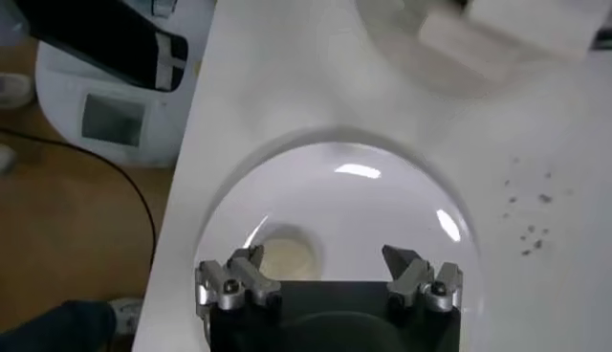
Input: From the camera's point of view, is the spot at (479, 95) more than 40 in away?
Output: No.
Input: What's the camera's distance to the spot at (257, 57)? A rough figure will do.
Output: Approx. 15 in.
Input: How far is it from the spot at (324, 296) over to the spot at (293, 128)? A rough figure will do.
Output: Approx. 10 in.
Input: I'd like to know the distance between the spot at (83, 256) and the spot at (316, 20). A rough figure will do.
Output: Approx. 45 in.
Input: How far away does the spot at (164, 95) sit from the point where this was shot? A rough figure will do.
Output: Approx. 35 in.
